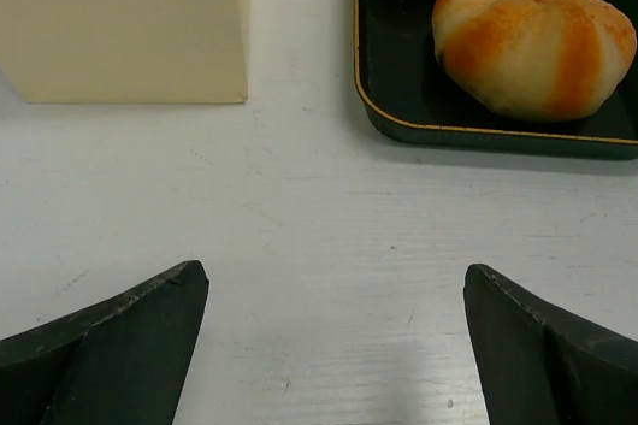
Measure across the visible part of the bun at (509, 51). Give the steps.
True size ≈ 9.8 cm
Opposite edges: (435, 43), (629, 64)
Size in the image = √((629 − 435)² + (64 − 43)²) = 195 px
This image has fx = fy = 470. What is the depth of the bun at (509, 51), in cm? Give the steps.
Distance = focal length × true size ÷ size in the image = 470 × 9.8 ÷ 195 = 23.6 cm
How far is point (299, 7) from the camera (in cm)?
29.0
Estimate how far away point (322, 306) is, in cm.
19.7
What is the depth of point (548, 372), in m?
0.087
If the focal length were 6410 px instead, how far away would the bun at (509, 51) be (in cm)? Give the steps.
Distance = focal length × true size ÷ size in the image = 6410 × 9.8 ÷ 195 = 322.1 cm
